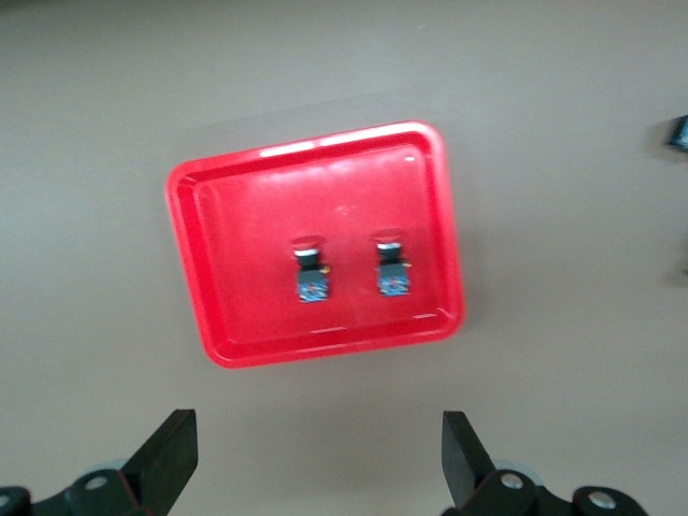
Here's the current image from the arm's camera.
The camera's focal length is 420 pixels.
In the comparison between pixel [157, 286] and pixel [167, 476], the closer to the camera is pixel [167, 476].
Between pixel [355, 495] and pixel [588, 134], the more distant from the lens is pixel [355, 495].
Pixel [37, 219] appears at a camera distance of 53.6 cm.
